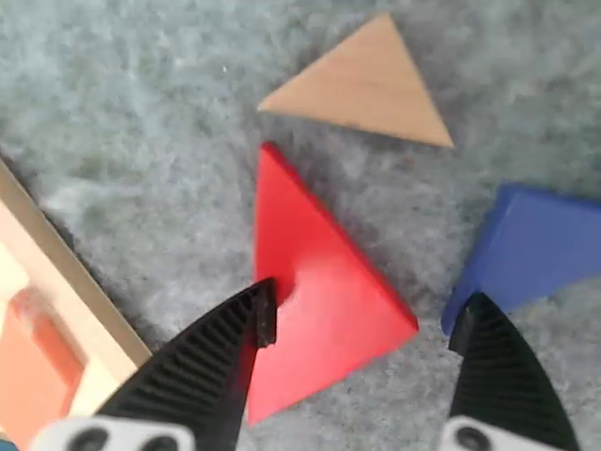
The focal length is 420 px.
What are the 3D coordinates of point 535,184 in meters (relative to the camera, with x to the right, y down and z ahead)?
(0.060, -0.011, 0.113)

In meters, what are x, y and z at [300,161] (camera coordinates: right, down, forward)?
(-0.002, -0.017, 0.112)

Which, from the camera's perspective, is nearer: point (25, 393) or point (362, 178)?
point (362, 178)

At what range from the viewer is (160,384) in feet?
0.280

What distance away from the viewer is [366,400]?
0.478ft

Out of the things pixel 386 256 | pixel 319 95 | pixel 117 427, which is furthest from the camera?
pixel 386 256

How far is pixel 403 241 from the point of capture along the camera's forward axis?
121 mm

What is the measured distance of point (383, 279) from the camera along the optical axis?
12.3 centimetres

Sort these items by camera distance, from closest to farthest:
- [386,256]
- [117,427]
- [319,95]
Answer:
[117,427] → [319,95] → [386,256]

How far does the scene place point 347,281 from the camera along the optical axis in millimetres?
117

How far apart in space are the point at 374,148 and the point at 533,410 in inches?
2.66

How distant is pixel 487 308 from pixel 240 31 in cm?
9.2

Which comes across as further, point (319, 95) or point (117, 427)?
point (319, 95)

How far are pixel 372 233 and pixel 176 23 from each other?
0.239ft

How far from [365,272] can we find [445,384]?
57 mm

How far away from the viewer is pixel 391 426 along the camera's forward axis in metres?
0.150

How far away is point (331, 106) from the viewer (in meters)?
0.099

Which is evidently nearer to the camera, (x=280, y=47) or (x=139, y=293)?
(x=280, y=47)

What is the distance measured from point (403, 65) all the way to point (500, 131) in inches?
1.27

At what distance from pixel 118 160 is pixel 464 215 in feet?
0.312

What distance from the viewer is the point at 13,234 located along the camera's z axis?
0.379 feet

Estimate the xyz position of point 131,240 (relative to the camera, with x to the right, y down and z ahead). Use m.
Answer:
(-0.052, 0.004, 0.123)

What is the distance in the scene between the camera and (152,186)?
0.117 metres
